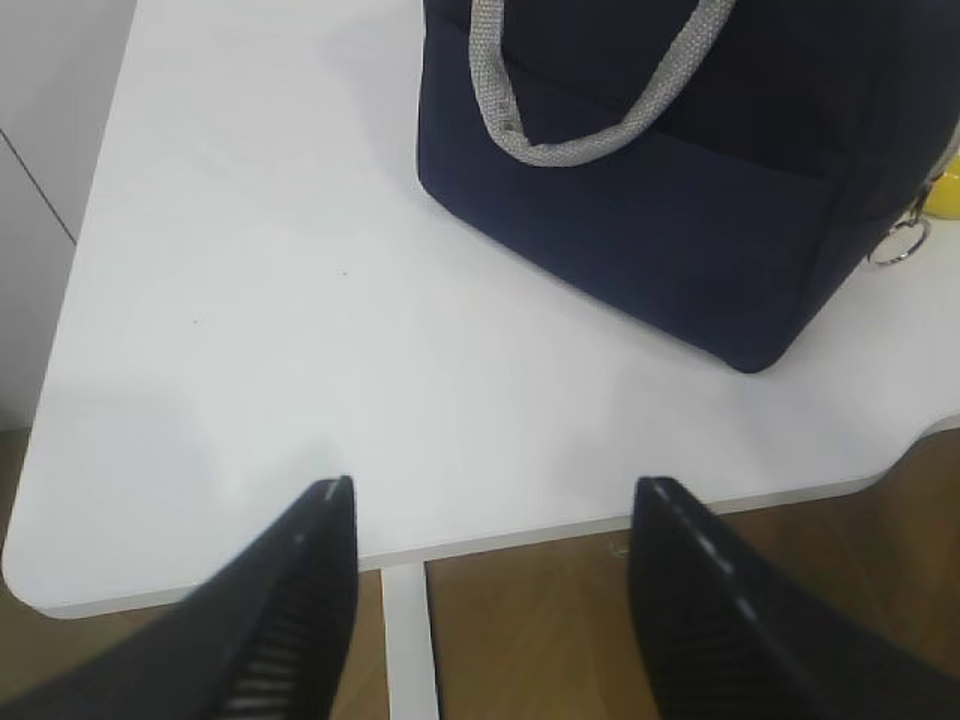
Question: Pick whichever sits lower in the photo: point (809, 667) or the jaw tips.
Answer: point (809, 667)

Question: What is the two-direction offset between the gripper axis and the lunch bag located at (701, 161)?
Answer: right: 8.5 cm and up: 3.1 cm

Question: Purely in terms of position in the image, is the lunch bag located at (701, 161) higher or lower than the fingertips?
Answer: higher

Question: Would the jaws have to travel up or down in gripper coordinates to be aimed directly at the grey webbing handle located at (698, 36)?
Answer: up

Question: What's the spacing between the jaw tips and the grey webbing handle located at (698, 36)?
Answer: 22.1 cm

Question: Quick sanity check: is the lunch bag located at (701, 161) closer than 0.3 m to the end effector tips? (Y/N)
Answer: Y

